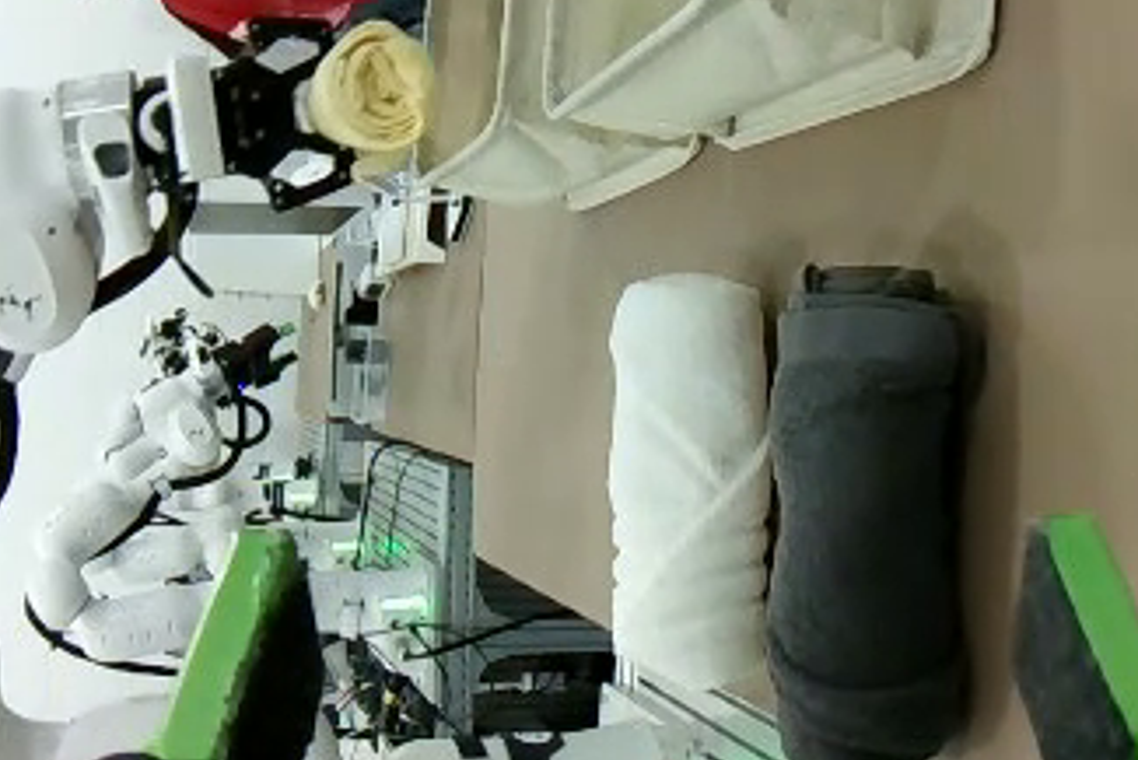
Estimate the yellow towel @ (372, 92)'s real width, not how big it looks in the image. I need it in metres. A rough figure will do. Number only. 0.09
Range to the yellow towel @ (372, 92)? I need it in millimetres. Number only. 824
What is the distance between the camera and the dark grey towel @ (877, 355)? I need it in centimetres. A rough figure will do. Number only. 49
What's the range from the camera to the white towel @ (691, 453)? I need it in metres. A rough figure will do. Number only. 0.64
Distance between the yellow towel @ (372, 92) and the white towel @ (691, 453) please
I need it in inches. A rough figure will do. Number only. 14
